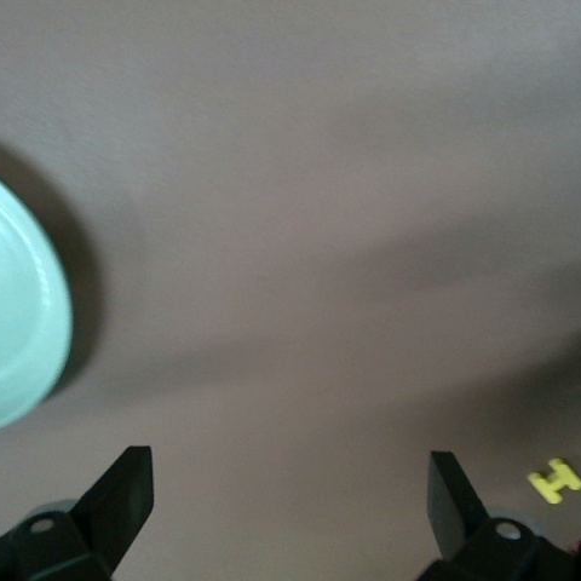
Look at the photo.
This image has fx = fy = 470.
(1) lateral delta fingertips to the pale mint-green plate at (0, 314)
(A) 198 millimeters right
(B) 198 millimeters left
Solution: (B) 198 millimeters left
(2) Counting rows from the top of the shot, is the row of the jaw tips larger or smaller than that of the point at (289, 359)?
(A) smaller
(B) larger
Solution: (B) larger
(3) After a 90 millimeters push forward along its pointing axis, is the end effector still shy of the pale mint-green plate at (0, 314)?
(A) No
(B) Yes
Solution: (B) Yes
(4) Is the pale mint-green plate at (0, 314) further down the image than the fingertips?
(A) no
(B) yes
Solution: (A) no
